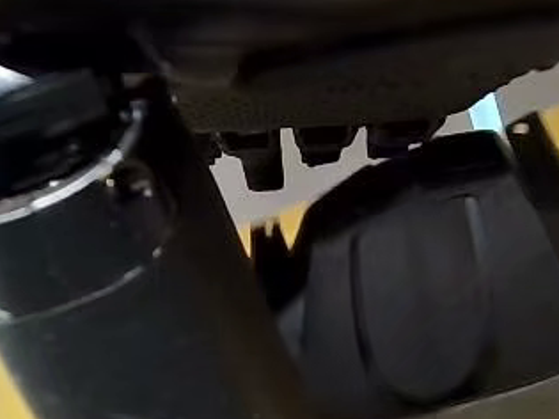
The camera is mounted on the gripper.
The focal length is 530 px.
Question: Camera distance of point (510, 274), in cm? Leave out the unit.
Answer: 12.7

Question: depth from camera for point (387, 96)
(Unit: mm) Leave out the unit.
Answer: 71

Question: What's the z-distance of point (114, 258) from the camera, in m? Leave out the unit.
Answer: 0.052

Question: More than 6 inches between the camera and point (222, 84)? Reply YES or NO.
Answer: NO

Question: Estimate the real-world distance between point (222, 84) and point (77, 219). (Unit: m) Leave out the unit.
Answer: 0.023

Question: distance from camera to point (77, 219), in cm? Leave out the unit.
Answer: 5.1

